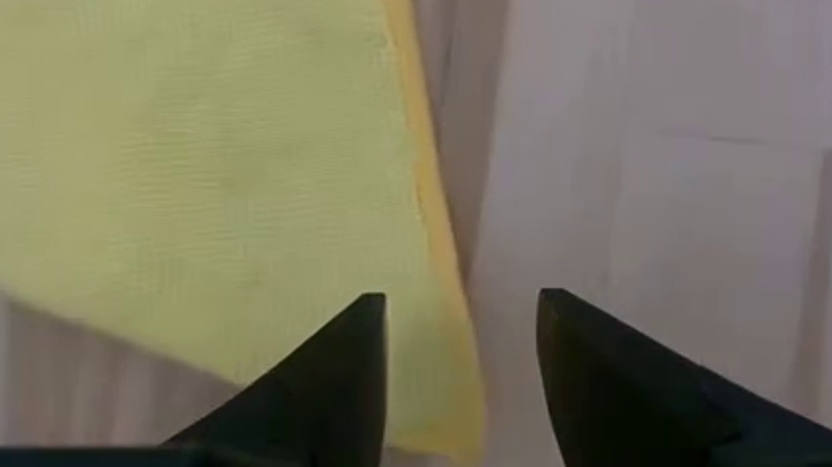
Query: The yellow towel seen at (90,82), left or right of the fingertips, and how much?
1: 76 millimetres to the right 2: 76 millimetres to the left
Result: 2
Query: Tell me the distance from the viewpoint to the yellow towel.
1: 276 millimetres 2: 137 millimetres
Result: 2
Query: tell me up or down in the wrist image to point at the yellow towel
1: up 2: down
Result: 1
